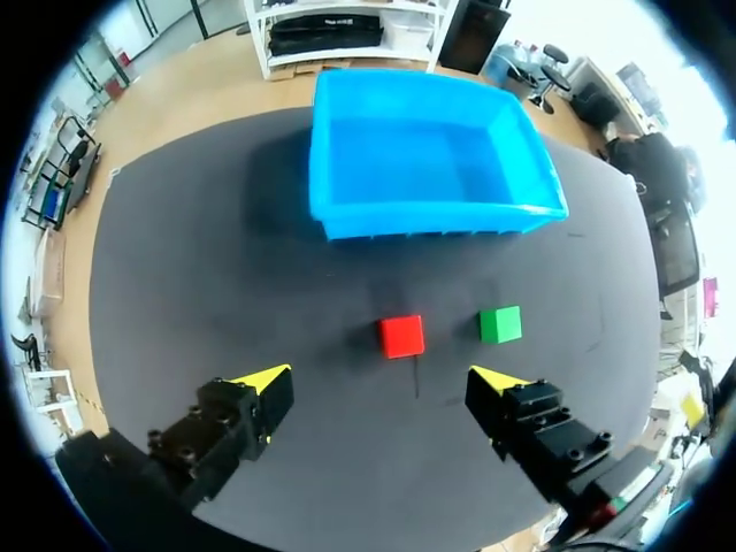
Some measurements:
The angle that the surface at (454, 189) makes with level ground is 0 degrees.
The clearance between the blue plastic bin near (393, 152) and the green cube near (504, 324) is 7.0 centimeters.
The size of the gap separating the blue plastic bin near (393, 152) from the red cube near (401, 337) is 6.6 centimeters.
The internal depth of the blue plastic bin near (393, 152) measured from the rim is 6.8 centimeters.
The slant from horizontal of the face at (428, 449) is 0 degrees.
